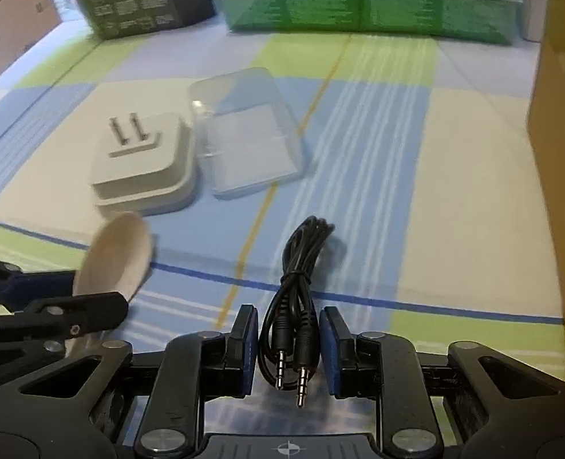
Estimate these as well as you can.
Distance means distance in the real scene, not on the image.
The distance from pixel x=517, y=30 to pixel x=527, y=300 is 24.8 cm.
Given pixel x=527, y=300 and pixel x=517, y=30, the farther one from the lens is pixel x=517, y=30.
The camera sees pixel x=159, y=403 at a depth of 6.8 cm.
Pixel x=383, y=261 is at a depth of 19.0 cm.
The distance separating pixel x=383, y=261 and pixel x=496, y=326 is roughly 5.9 cm.
